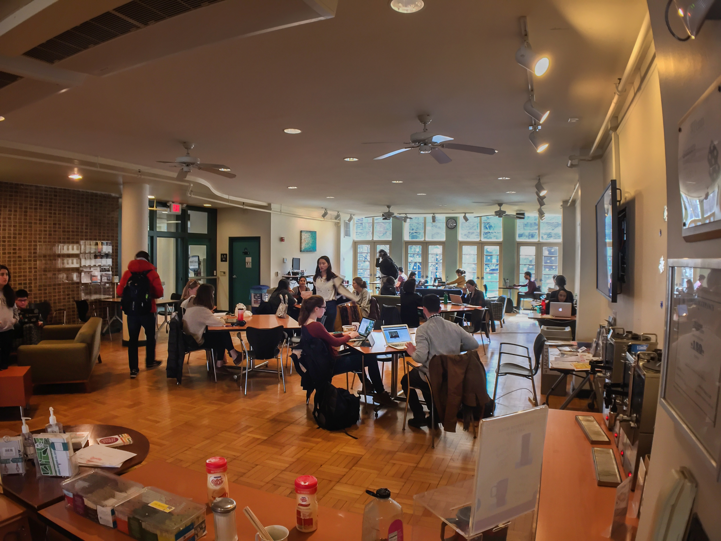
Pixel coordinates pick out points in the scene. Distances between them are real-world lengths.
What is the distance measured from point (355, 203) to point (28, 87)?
986cm

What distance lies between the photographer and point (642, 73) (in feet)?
10.9

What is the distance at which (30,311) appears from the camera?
6902 mm

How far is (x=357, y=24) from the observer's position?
8.88 ft

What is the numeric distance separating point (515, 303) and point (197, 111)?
43.0ft

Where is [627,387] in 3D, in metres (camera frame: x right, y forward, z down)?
(1.25, 2.16, 0.55)

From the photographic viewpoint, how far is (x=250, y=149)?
615 centimetres

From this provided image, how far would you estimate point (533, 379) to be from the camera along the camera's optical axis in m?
5.93

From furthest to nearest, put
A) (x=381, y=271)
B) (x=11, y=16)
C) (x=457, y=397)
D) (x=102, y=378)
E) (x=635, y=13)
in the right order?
(x=381, y=271), (x=102, y=378), (x=457, y=397), (x=635, y=13), (x=11, y=16)

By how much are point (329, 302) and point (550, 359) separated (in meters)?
3.70

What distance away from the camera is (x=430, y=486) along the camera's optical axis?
3.36m

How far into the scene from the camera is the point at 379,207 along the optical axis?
13.4 meters

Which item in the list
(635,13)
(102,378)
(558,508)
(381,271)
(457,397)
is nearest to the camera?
(558,508)

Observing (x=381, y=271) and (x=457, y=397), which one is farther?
(x=381, y=271)

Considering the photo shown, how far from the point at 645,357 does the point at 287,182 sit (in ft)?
25.4

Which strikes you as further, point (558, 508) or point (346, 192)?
point (346, 192)

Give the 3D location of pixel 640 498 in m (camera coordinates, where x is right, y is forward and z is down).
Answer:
(0.94, 1.55, 0.76)

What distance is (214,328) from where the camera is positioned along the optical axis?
594 cm

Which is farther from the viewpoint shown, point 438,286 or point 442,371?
point 438,286

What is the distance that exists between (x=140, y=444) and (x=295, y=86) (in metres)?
2.83

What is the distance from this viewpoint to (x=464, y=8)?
99.5 inches

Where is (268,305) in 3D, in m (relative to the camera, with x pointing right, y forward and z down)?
(-1.45, 7.31, 0.56)

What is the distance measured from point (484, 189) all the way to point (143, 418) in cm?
755
